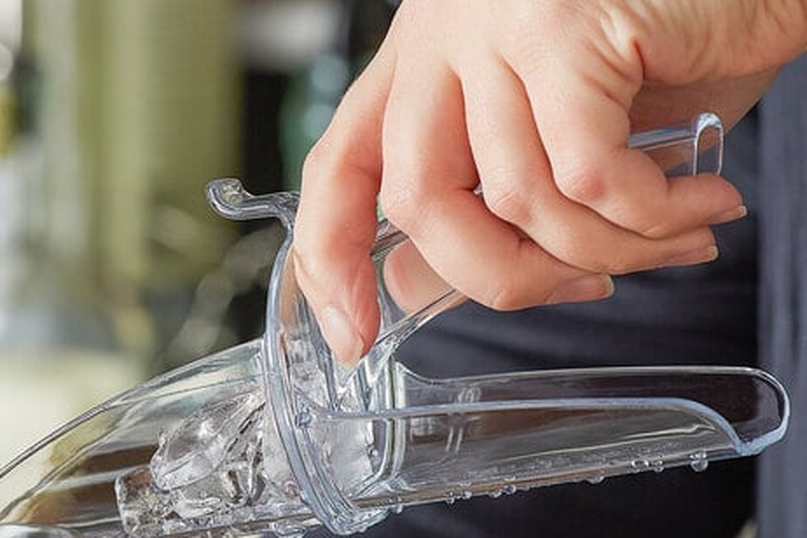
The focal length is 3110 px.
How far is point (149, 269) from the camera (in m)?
1.501
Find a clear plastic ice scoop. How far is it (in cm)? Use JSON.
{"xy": [353, 423], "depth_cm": 74.4}
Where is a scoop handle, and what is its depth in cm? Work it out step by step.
Location: (655, 142)
Edge pixels: (358, 365), (722, 124)
Apparent size = √((722 − 358)² + (365 − 124)²) = 437 px
Physical size ≈ 10.2 cm
Depth = focal length × physical size / apparent size = 3110 × 10.2 / 437 = 72.6 cm
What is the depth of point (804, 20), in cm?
74.7
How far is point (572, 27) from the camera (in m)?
0.717
